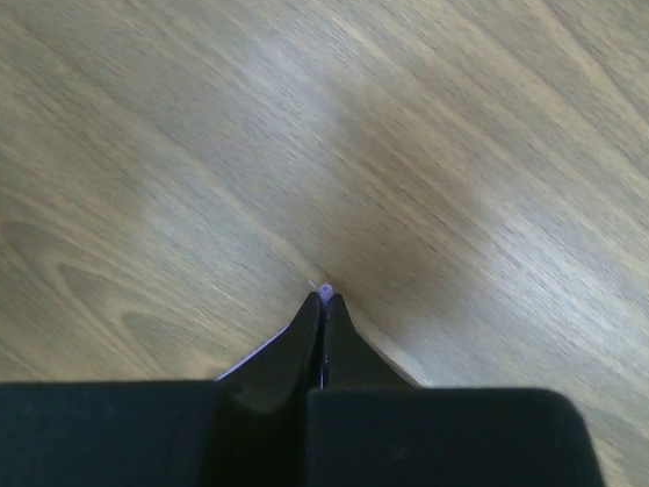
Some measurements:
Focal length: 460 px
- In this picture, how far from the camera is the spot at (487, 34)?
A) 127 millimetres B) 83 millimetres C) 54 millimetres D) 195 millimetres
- A
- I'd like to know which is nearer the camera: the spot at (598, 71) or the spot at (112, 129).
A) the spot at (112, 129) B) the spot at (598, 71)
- B
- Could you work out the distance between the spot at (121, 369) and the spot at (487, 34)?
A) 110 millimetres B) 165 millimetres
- B
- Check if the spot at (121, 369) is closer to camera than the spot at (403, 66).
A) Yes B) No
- B
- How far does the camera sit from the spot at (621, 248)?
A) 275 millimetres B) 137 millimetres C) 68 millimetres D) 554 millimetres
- B
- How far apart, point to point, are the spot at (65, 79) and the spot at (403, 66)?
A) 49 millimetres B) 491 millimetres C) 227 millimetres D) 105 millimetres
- D
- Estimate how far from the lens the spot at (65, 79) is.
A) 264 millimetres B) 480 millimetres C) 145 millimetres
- C
